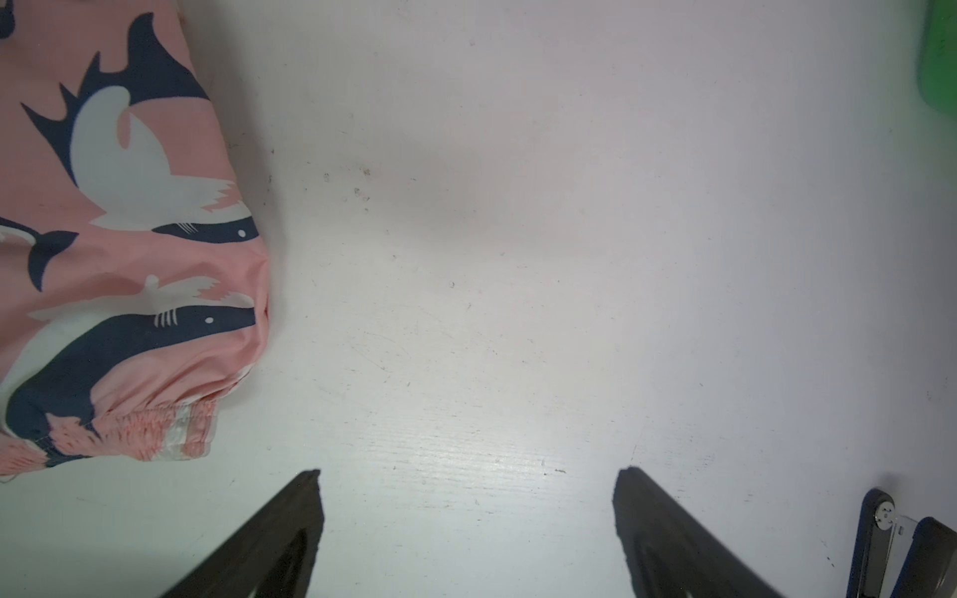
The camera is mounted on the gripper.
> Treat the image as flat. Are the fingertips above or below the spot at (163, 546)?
Above.
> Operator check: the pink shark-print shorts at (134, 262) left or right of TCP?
Left.
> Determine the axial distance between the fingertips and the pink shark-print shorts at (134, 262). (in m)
0.124 m.
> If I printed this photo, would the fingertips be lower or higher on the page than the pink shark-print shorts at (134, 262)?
Lower.
